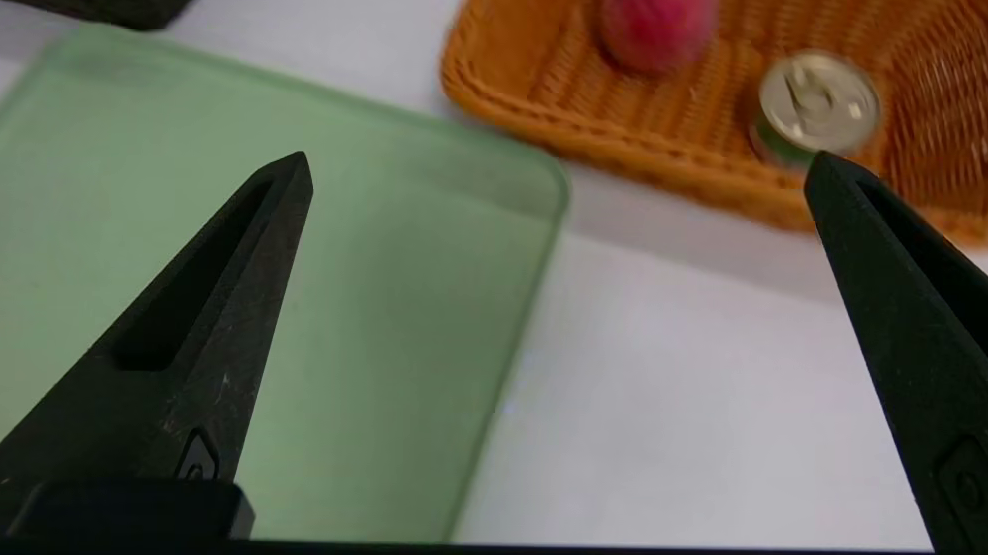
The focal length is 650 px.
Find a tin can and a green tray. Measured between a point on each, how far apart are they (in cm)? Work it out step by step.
Tin can: pixel (818, 101), depth ≈ 36.8 cm
Green tray: pixel (6, 317), depth ≈ 36.8 cm
Offset in the image plane ≈ 48.0 cm
Depth offset = 36.8 - 36.8 = 0.0 cm
Total distance = sqrt(offset in the image plane^2 + depth offset^2) = sqrt(48.0^2 + 0.0^2) = 48.0 cm
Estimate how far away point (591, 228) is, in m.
0.392
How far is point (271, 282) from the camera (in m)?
0.098
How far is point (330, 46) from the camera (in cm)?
46.0
